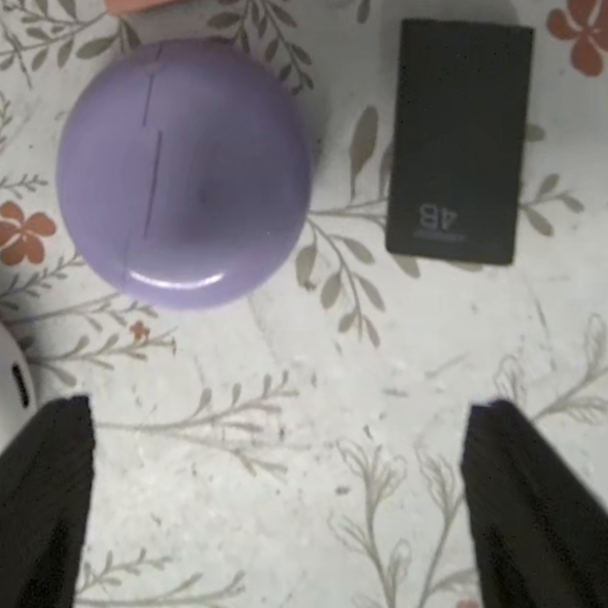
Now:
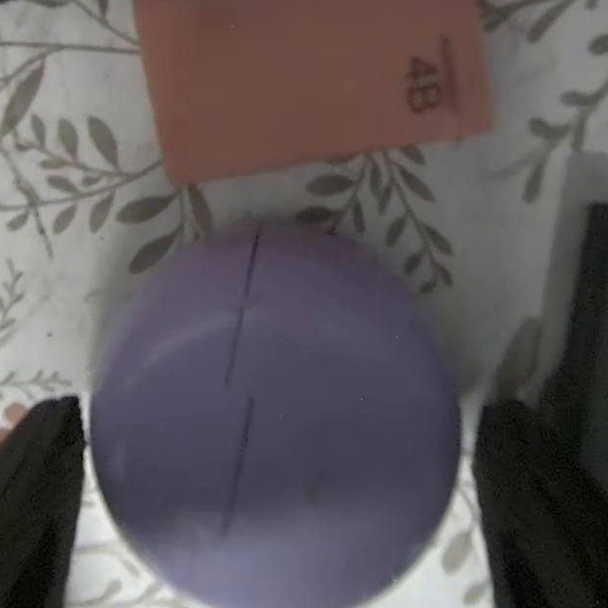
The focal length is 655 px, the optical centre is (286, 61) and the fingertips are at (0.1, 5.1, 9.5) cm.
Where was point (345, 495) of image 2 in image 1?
[229, 200]
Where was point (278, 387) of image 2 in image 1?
[180, 127]
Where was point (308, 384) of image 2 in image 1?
[200, 124]
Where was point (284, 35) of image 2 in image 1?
out of view
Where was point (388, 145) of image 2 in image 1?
out of view
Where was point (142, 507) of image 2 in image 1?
[93, 220]
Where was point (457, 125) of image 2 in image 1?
out of view
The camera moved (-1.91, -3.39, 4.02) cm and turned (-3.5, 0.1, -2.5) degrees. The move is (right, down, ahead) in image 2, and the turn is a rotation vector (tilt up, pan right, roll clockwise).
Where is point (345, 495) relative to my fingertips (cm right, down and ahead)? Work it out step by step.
Match in image 1: (229, 200)
Lens distortion: small
With the camera's turn undone = (229, 200) rotated by (3.5, -0.1, 2.5) degrees = (223, 156)
Shift in y = 156 − 495 = -339 px
Pixels from centre = 156 − 61 = 95 px
Depth = (focal length × move down − pixels from centre × move ahead) / shift = (655 × (-3.39) − 95 × 4.02) / (-339) = (-2220.45 − 381.9) / (-339) = -2602.35 / (-339) = 7.7 cm
Right of the camera ≈ 0.7 cm
Down from the camera ≈ 4.8 cm
Offset = (right, down, depth) − fingertips = (0.7, 4.8, 7.7) − (0.1, 5.1, 9.5) = (0.6, -0.3, -1.8) cm
Between the fingers? maybe
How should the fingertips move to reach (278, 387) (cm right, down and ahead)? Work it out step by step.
Match in image 1: (180, 127)
Lens distortion: small
With the camera's turn undone = (180, 127) rotated by (3.5, -0.1, 2.5) degrees = (177, 82)
Shift in y = 82 − 387 = -305 px
Pixels from centre = 82 − 61 = 21 px
Depth = (focal length × move down − pixels from centre × move ahead) / shift = (655 × (-3.39) − 21 × 4.02) / (-305) = (-2220.45 − 84.42) / (-305) = -2304.87 / (-305) = 7.6 cm
Right of the camera ≈ -0.1 cm
Down from the camera ≈ 3.5 cm
Offset = (right, down, depth) − fingertips = (-0.1, 3.5, 7.6) − (0.1, 5.1, 9.5) = (-0.2, -1.6, -1.9) cm
Between the fingers? no
